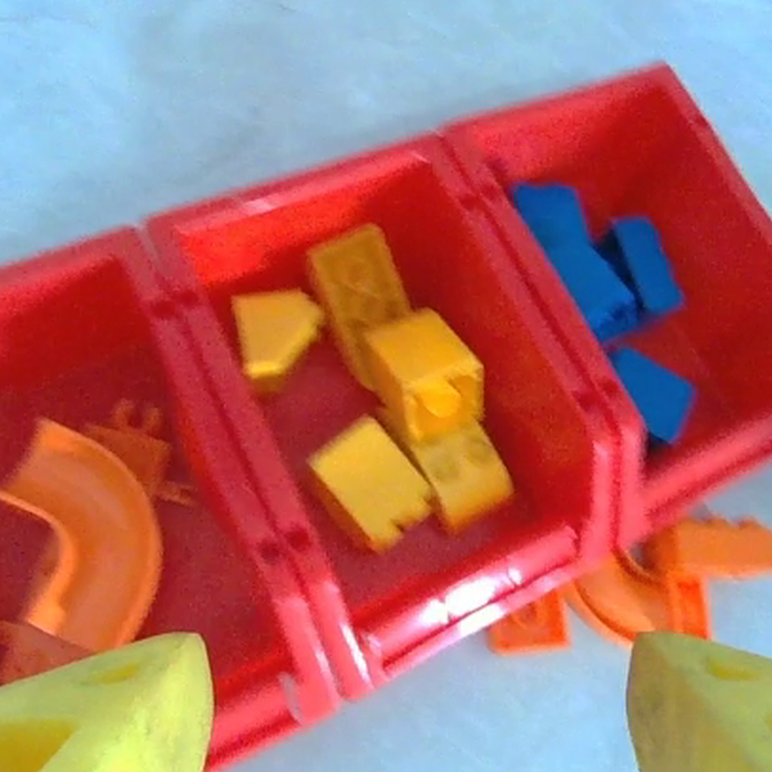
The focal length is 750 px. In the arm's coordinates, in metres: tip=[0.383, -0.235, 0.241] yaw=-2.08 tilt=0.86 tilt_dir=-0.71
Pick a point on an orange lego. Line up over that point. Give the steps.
Orange lego: pixel (533, 628)
Spot straight below the gripper: (302, 686)
Error right in the image ≈ 0.096 m
Error up in the image ≈ 0.023 m
Image right, in the arm's axes = (cos(yaw), sin(yaw)) = (cos(-2.08), sin(-2.08)) = (-0.487, -0.873)
Image up, in the arm's axes = (-sin(yaw), cos(yaw)) = (0.873, -0.487)
Move = error right × image right + error up × image up = 0.096 × (-0.487, -0.873) + 0.023 × (0.873, -0.487) = (-0.027, -0.095) m
New position = tip + move = (0.383, -0.235) + (-0.027, -0.095) = (0.356, -0.330) m
Length of the move = √((-0.027)² + (-0.095)²) = 0.099 m
Lined up already (within 0.02 m)? 0.099 ≥ 0.02, so no
